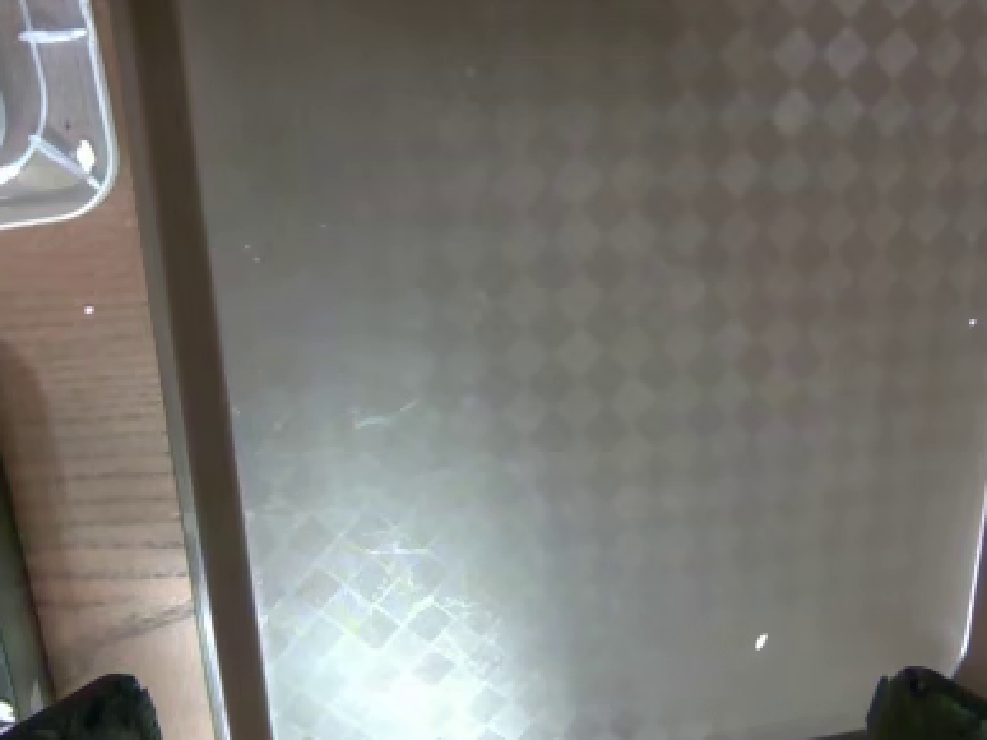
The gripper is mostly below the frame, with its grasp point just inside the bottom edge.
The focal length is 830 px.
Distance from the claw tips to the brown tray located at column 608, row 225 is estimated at 0.189 m.
